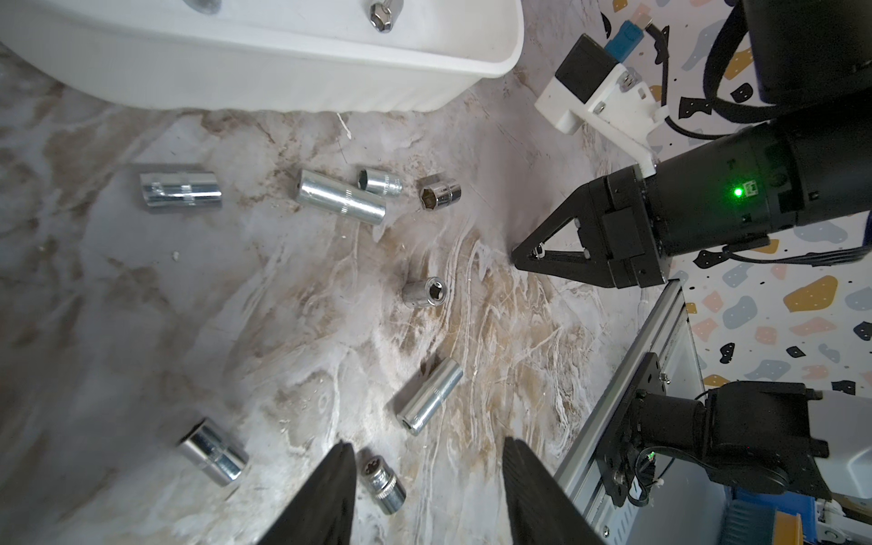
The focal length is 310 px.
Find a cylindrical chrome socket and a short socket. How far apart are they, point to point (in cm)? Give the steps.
Cylindrical chrome socket: pixel (325, 194), depth ≈ 15.7 cm
Short socket: pixel (388, 492), depth ≈ 16.4 cm
Difference across the image ≈ 15.1 cm
Depth difference = 16.4 − 15.7 = 0.7 cm
Distance = √(difference across the image² + depth difference²) = √(15.1² + 0.7²) = 15.1 cm
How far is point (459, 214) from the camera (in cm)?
23.5
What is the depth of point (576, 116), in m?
0.205
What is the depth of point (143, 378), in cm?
12.0
